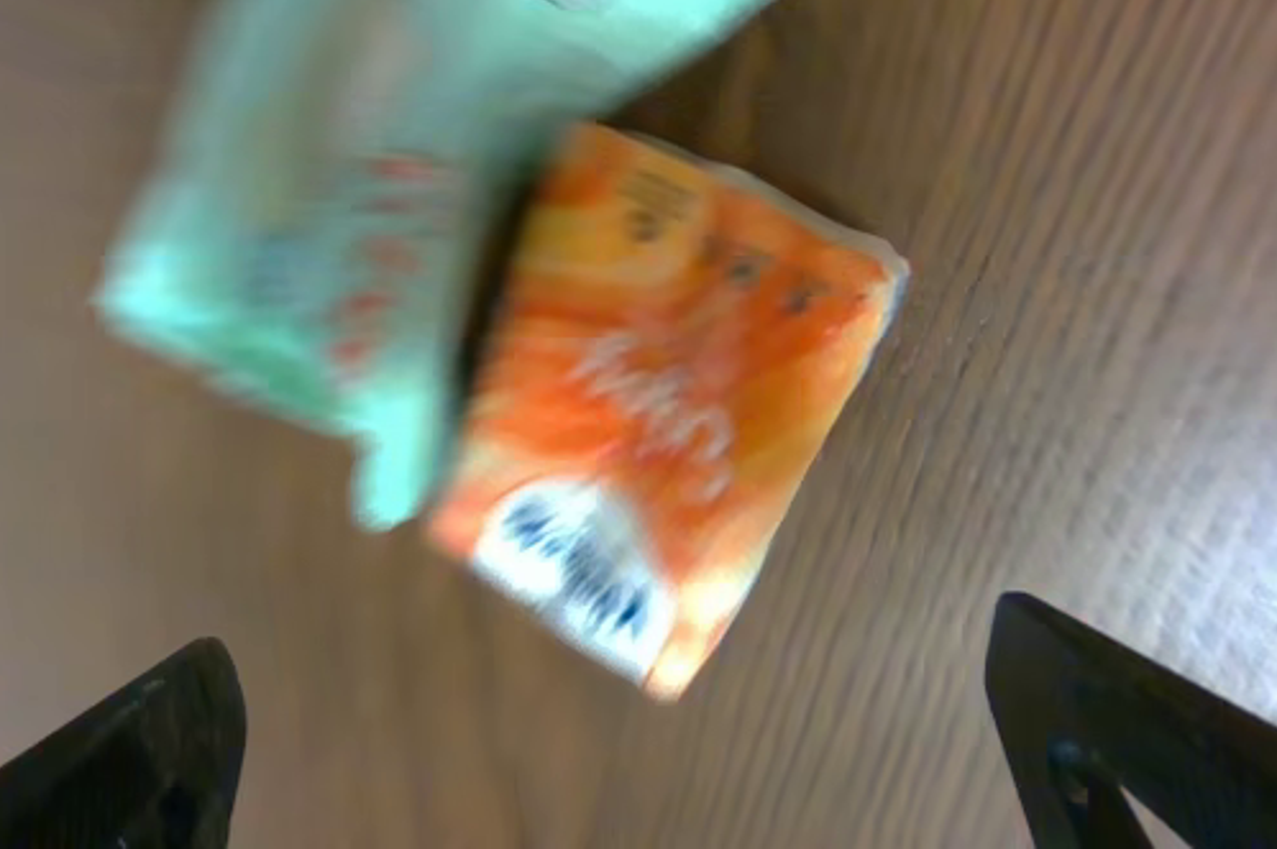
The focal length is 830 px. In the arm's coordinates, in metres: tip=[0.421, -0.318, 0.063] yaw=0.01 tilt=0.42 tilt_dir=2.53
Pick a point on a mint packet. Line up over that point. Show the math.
Mint packet: at (392, 210)
Spot straight below the gripper: (668, 572)
Gap right in the picture ~ -0.044 m
Gap up in the picture ~ 0.053 m
Picture right, in the arm's axes = (cos(yaw), sin(yaw)) = (cos(0.01), sin(0.01)) = (1.000, 0.010)
Picture up, in the arm's axes = (-sin(yaw), cos(yaw)) = (-0.010, 1.000)
Move = gap right * picture right + gap up * picture up = -0.044 * (1.000, 0.010) + 0.053 * (-0.010, 1.000) = (-0.045, 0.053) m
New position = tip + move = (0.421, -0.318) + (-0.045, 0.053) = (0.376, -0.265) m
Length of the move = sqrt((-0.045)**2 + 0.053**2) = 0.070 m
Already lined up (within 0.02 m)? 0.070 >= 0.02, so no
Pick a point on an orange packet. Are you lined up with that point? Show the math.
Orange packet: at (658, 428)
Spot straight below the gripper: (668, 572)
Gap right in the picture ~ -0.002 m
Gap up in the picture ~ 0.022 m
Picture right, in the arm's axes = (cos(yaw), sin(yaw)) = (cos(0.01), sin(0.01)) = (1.000, 0.010)
Picture up, in the arm's axes = (-sin(yaw), cos(yaw)) = (-0.010, 1.000)
Move = gap right * picture right + gap up * picture up = -0.002 * (1.000, 0.010) + 0.022 * (-0.010, 1.000) = (-0.002, 0.022) m
New position = tip + move = (0.421, -0.318) + (-0.002, 0.022) = (0.419, -0.296) m
Length of the move = sqrt((-0.002)**2 + 0.022**2) = 0.022 m
Lined up (within 0.02 m)? 0.022 >= 0.02, so no
